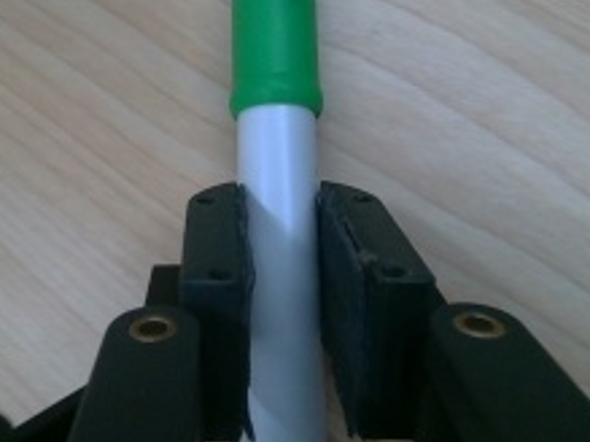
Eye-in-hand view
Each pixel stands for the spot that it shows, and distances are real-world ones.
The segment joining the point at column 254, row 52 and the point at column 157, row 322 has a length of 4.6cm.
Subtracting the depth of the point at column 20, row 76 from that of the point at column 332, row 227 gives -3.4cm.
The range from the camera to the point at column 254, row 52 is 9.3cm.
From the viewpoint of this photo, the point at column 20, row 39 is 12.1cm away.
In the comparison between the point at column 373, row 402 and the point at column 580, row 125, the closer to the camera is the point at column 373, row 402.
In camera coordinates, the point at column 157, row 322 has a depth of 7.1cm.
